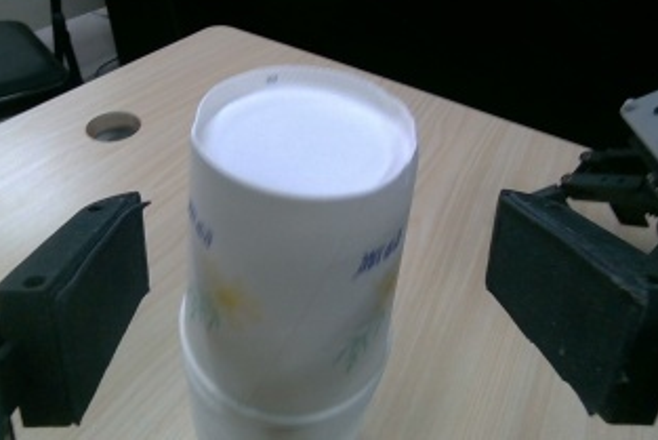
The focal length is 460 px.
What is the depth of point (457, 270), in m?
0.315
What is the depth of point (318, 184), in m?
0.102
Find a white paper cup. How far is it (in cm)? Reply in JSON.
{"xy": [301, 169], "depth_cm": 10.5}
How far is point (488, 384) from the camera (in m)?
0.255
